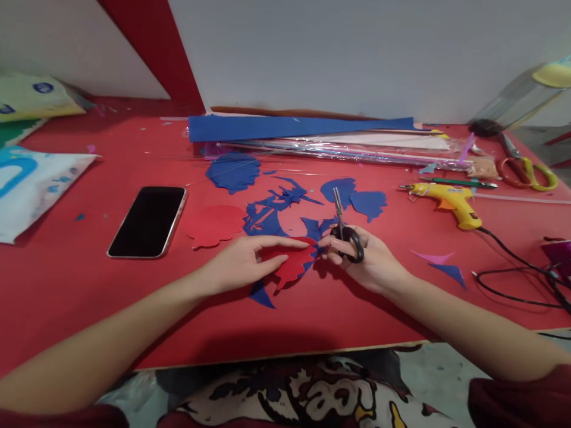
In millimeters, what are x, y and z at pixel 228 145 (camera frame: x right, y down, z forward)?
(-110, -179, 374)

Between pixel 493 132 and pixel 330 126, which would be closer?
pixel 330 126

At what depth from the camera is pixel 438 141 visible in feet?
1.24

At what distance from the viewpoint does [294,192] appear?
0.33 meters

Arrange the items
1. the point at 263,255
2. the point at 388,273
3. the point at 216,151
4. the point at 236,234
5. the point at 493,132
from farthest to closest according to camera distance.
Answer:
the point at 493,132
the point at 216,151
the point at 236,234
the point at 263,255
the point at 388,273

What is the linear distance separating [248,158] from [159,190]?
170 mm

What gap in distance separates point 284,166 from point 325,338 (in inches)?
14.13

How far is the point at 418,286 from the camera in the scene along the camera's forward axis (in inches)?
7.53

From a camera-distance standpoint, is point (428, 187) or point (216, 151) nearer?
point (428, 187)

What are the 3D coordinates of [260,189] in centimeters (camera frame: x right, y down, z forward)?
(-4.3, -5.7, 33.5)

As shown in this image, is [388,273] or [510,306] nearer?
[388,273]

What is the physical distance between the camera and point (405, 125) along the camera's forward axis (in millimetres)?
426

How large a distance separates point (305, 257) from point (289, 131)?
31.3 cm

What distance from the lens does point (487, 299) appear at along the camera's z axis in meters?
0.24

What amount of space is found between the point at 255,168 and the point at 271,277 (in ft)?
0.84

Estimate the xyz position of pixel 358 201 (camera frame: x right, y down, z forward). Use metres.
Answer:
(0.130, -0.030, 0.327)

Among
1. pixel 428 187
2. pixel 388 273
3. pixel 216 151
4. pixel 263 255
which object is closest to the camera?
pixel 388 273

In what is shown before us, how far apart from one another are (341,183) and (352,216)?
8.5 cm

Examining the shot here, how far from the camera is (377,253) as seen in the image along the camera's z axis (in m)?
0.20

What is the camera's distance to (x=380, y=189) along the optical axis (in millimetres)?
343

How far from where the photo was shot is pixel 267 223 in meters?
0.30

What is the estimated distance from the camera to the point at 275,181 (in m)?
0.35

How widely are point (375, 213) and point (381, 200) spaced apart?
0.04 metres
